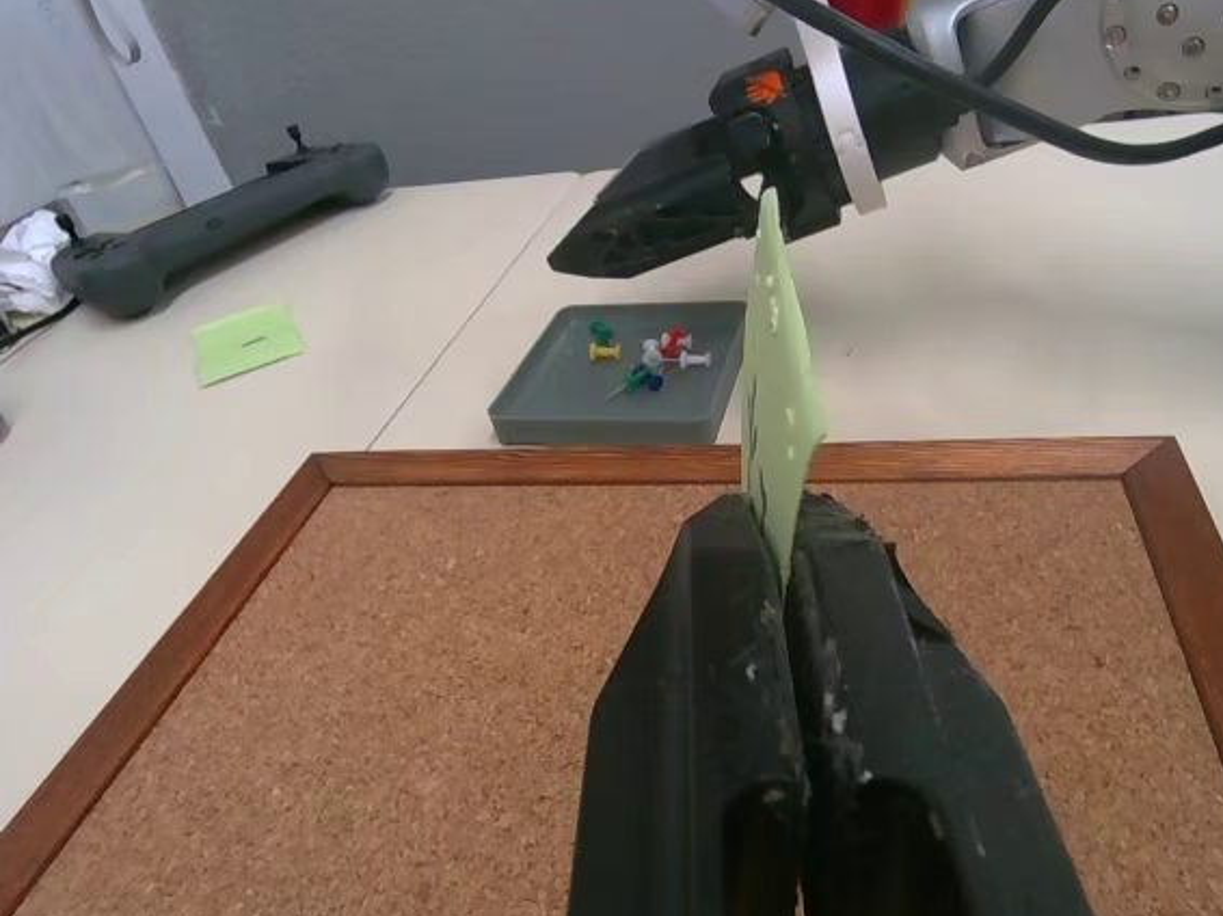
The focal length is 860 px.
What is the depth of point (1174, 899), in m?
0.16
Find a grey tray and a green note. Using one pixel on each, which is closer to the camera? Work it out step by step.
Grey tray: pixel (549, 400), depth: about 34.6 cm
Green note: pixel (238, 344), depth: about 46.6 cm
Depths: 34.6 < 46.6
Closer to the camera: grey tray
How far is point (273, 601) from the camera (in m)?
0.26
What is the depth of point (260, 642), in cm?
24.7
